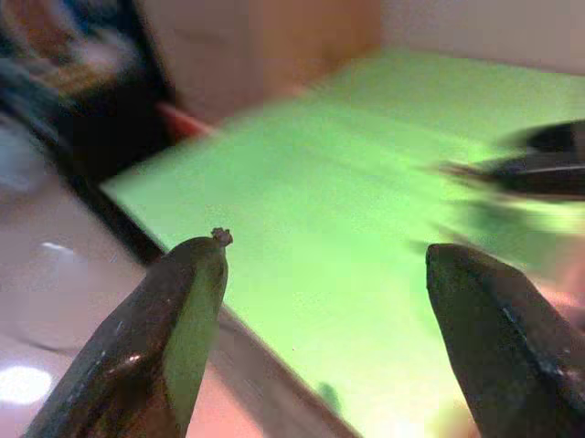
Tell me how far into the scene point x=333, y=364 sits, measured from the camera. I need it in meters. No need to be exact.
The depth is 0.27 meters.

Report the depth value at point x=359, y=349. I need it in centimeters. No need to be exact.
Close to 27 centimeters.

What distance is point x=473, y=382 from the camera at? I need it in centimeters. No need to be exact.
Approximately 8 centimeters.

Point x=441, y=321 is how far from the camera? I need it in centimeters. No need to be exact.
9 centimeters or so.

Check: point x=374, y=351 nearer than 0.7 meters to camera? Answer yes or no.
yes

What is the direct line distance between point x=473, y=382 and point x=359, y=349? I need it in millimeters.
My estimate is 208 millimeters.

